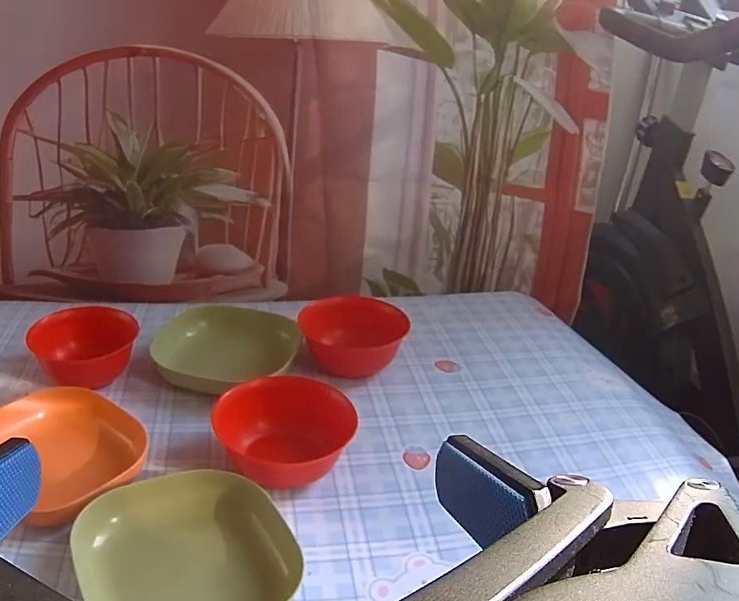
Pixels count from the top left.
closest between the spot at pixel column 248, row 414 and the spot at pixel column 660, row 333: the spot at pixel column 248, row 414
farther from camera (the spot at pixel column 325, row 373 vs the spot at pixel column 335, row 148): the spot at pixel column 335, row 148
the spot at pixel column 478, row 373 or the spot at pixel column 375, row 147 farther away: the spot at pixel column 375, row 147
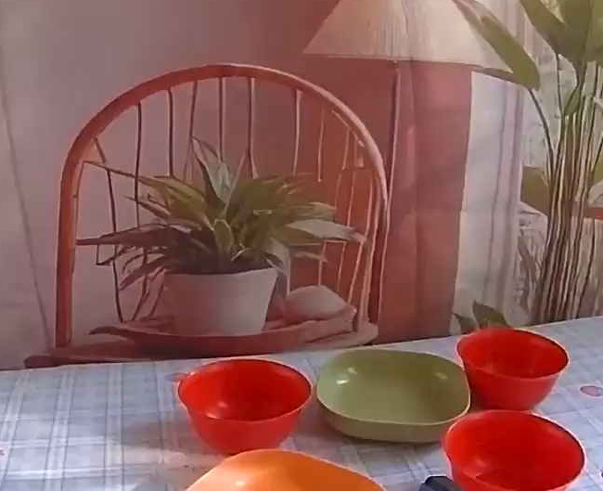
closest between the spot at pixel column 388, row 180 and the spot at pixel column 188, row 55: the spot at pixel column 188, row 55
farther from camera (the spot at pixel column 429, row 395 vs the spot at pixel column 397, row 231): the spot at pixel column 397, row 231
